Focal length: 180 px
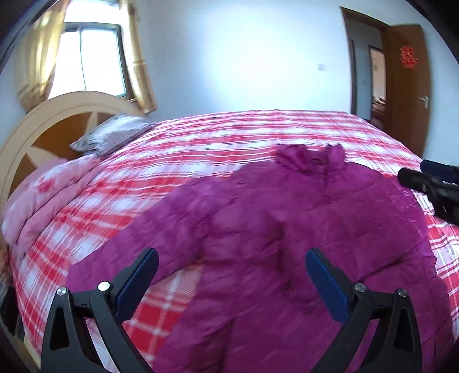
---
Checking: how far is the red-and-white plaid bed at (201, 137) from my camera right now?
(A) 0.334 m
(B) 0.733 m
B
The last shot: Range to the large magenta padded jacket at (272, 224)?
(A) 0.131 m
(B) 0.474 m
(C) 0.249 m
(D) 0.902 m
C
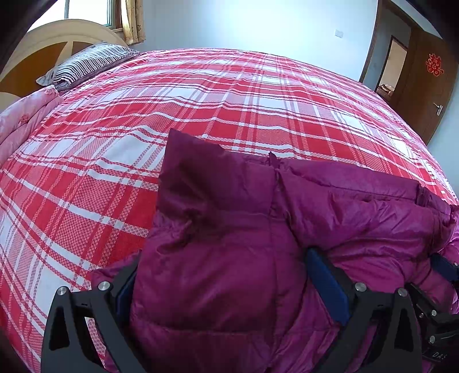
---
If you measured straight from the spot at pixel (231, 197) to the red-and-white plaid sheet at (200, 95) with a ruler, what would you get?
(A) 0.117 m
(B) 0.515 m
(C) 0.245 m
C
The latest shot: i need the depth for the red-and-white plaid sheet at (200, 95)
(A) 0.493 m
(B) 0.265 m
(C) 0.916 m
B
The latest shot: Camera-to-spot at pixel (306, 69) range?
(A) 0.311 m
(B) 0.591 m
B
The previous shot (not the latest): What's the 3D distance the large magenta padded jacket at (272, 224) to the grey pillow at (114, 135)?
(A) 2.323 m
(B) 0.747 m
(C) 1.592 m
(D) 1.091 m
D
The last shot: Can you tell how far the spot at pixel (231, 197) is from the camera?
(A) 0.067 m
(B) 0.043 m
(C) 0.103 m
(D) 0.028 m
C
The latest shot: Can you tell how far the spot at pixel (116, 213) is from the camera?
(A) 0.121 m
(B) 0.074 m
A
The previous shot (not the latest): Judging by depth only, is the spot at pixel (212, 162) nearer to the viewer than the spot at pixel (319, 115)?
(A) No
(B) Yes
B
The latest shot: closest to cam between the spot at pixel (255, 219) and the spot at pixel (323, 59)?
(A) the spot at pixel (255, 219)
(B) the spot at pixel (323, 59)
A
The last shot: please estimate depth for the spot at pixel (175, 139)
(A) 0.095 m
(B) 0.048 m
A
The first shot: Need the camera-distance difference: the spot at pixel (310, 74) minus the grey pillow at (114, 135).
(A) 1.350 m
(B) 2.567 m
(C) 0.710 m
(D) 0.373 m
C
